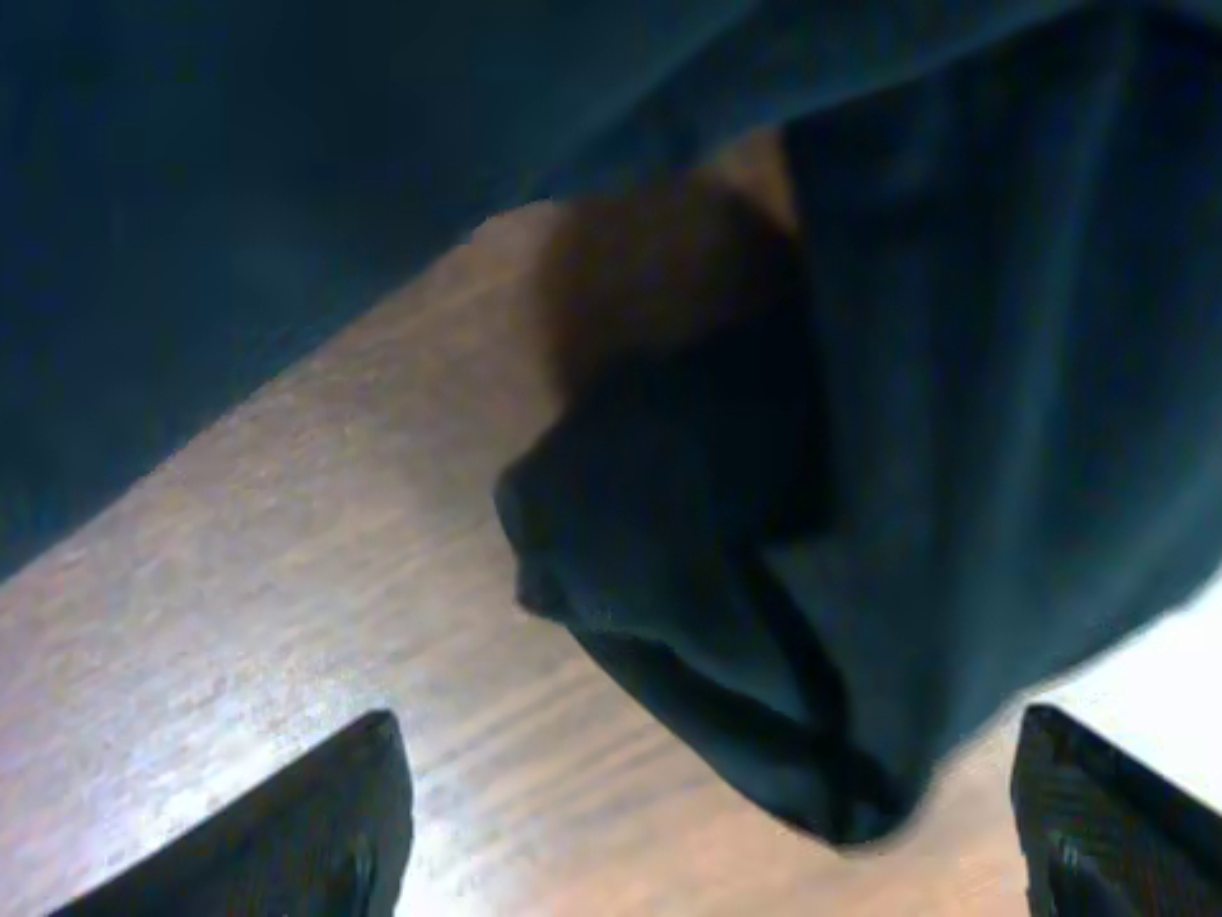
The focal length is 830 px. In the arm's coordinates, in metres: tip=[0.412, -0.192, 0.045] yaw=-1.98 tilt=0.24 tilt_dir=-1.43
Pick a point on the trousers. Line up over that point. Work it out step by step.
Trousers: pixel (869, 587)
Spot straight below the gripper: (682, 662)
Error right in the picture ≈ 0.024 m
Error up in the picture ≈ 0.012 m
Picture right, in the arm's axes = (cos(yaw), sin(yaw)) = (cos(-1.98), sin(-1.98)) = (-0.398, -0.917)
Picture up, in the arm's axes = (-sin(yaw), cos(yaw)) = (0.917, -0.398)
Move = error right × picture right + error up × picture up = 0.024 × (-0.398, -0.917) + 0.012 × (0.917, -0.398) = (0.001, -0.027) m
Goal = tip + move = (0.412, -0.192) + (0.001, -0.027) = (0.413, -0.219) m
Length of the move = √(0.001² + (-0.027)²) = 0.027 m
Lined up before the move (within 0.02 m)? 0.027 ≥ 0.02, so no
